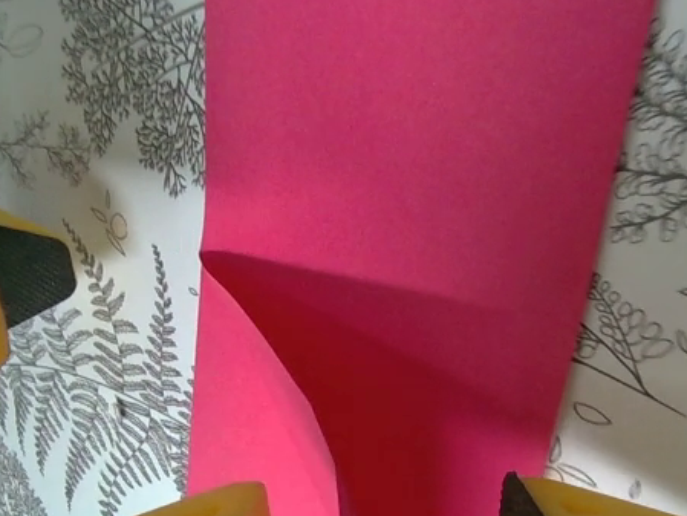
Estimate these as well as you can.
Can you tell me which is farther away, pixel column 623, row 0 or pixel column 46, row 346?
pixel column 46, row 346
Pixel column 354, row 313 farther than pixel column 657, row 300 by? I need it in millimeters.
34 mm
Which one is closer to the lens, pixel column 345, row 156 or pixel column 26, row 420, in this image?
pixel column 345, row 156
